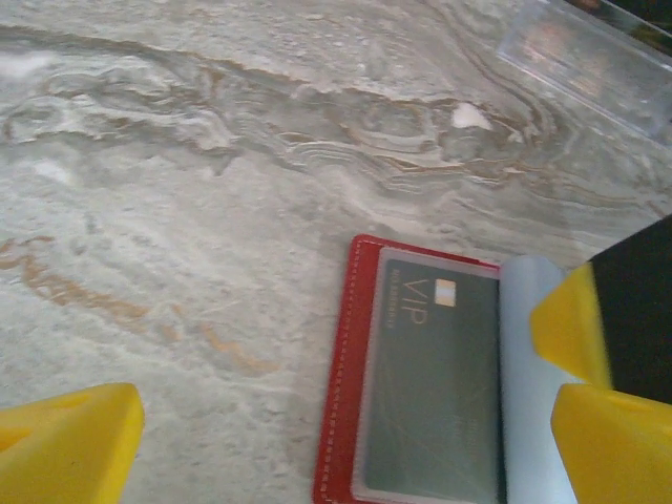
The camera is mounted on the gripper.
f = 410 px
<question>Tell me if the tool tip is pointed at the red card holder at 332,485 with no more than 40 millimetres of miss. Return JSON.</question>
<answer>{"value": false}</answer>
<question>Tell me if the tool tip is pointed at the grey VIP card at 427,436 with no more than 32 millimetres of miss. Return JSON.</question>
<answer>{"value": false}</answer>
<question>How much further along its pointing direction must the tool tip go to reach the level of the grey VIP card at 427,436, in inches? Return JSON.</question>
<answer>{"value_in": 1.6}</answer>
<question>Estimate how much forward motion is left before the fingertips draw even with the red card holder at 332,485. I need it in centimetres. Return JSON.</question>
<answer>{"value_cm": 2.5}</answer>
